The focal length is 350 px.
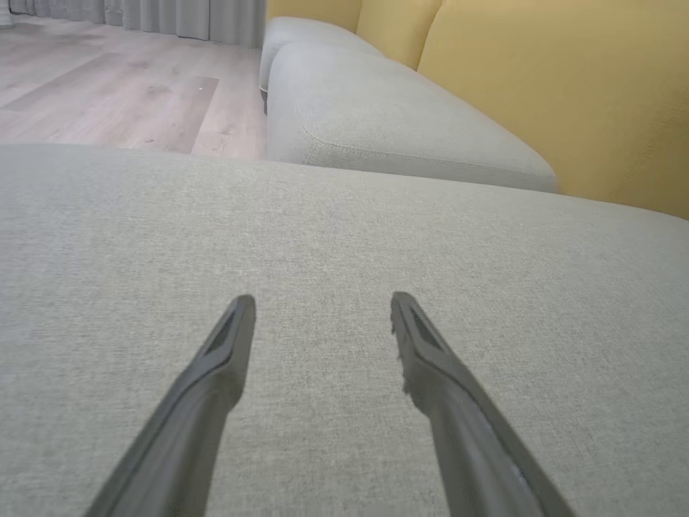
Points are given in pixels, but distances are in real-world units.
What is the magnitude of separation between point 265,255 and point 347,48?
1.473 meters

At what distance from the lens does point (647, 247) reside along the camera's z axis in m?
0.395

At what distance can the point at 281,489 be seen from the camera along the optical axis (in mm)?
136

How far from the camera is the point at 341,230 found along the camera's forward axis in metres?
0.287

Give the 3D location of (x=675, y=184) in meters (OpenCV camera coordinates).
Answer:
(0.635, -0.142, 0.694)

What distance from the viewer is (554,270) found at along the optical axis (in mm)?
302

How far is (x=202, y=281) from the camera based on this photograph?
0.690ft

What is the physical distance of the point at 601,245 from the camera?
36.6cm

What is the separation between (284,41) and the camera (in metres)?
1.573

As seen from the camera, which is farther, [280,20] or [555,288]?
[280,20]

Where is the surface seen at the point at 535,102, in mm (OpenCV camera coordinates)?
(467, -382, 893)

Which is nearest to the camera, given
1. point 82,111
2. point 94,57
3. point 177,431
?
point 177,431

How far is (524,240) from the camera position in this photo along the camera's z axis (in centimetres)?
33.7

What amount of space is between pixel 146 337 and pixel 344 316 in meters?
0.110

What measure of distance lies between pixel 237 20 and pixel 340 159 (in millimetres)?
3331

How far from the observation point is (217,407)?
73 millimetres

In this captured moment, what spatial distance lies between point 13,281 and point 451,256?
0.959 ft

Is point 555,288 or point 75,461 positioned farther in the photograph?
point 555,288

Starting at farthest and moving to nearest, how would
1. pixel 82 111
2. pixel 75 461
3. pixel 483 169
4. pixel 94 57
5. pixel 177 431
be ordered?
pixel 94 57, pixel 82 111, pixel 483 169, pixel 75 461, pixel 177 431

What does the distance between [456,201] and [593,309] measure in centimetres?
16.6

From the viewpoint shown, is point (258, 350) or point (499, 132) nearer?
point (258, 350)

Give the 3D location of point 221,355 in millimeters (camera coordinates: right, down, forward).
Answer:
(-28, 23, 79)

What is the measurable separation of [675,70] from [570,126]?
0.199m
